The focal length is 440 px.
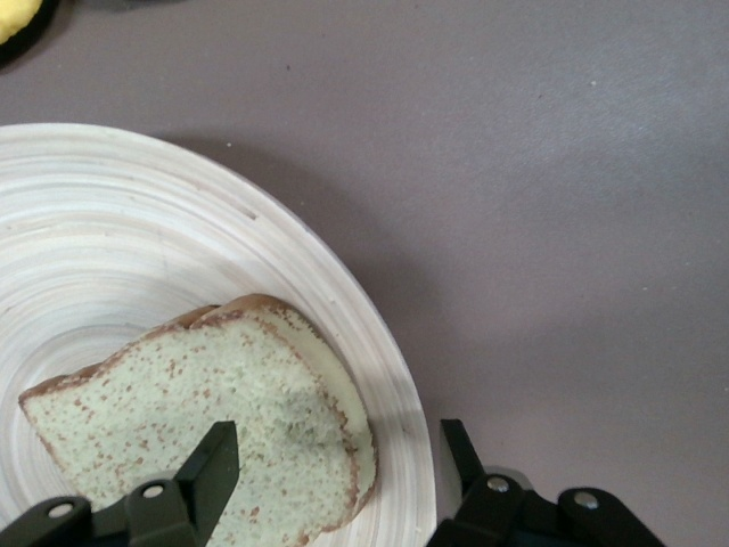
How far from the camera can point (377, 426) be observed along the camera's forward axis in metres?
0.177

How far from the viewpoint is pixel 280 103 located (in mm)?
201

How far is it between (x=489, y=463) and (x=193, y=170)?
0.612 ft

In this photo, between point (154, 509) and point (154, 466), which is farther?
point (154, 466)

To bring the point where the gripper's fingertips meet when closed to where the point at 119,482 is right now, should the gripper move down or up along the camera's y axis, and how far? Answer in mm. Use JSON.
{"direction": "down", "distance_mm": 30}

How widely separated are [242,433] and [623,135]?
20.3 centimetres

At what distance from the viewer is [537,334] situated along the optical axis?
20.3 centimetres

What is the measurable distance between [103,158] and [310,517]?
161 mm

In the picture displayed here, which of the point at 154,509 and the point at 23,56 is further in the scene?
the point at 23,56

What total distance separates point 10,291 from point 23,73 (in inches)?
4.15

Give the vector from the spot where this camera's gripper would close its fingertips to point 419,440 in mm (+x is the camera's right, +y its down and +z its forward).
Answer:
(31, 4, 7)

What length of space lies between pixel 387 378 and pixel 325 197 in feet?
0.288

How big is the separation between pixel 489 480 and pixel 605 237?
0.131 m

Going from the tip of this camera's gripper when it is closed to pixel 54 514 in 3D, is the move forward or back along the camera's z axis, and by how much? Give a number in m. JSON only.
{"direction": "back", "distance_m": 0.065}

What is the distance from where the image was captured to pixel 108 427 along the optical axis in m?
0.185

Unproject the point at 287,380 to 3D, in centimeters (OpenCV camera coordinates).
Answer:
(-3.0, 3.9, 16.4)

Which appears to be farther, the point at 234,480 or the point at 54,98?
the point at 54,98

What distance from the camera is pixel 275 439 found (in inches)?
6.72

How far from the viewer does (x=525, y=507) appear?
0.104m

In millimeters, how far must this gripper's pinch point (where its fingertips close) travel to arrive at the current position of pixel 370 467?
22

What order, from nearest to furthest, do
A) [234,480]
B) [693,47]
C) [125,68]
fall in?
[234,480], [693,47], [125,68]

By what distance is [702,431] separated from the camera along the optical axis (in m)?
0.201

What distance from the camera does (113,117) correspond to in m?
0.209

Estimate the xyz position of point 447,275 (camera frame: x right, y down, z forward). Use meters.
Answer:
(0.037, 0.000, 0.203)

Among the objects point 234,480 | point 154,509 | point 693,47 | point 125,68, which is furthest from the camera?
point 125,68

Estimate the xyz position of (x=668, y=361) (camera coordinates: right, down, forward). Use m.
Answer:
(0.137, 0.039, 0.198)

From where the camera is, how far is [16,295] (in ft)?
0.656
